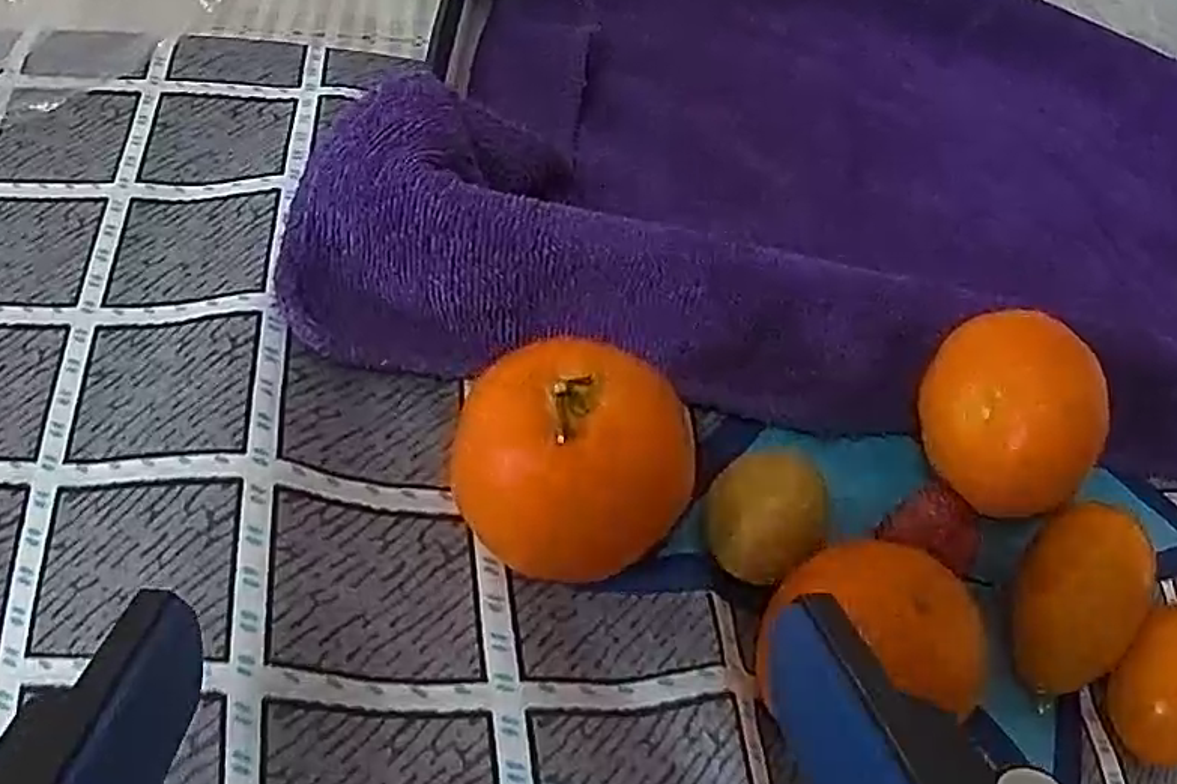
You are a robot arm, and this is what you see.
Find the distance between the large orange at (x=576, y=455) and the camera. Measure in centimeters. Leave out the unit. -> 14.2
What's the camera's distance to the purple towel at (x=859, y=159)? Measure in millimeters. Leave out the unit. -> 256
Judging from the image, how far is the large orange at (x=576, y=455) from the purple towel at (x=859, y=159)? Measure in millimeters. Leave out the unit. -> 167
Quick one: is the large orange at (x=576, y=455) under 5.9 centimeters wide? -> Yes
